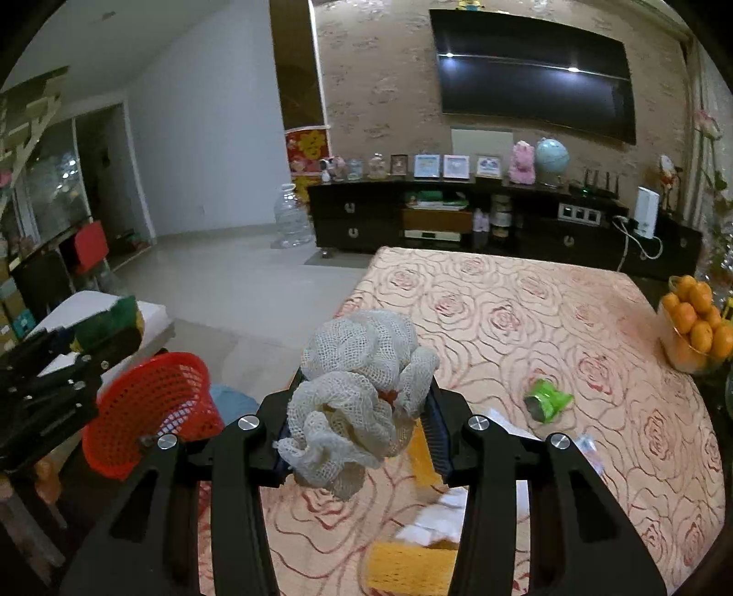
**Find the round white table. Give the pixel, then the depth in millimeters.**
This photo doesn't show any round white table.

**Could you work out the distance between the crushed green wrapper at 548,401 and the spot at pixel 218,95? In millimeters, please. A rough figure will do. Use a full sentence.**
The distance of the crushed green wrapper at 548,401 from the spot at pixel 218,95 is about 2703 mm.

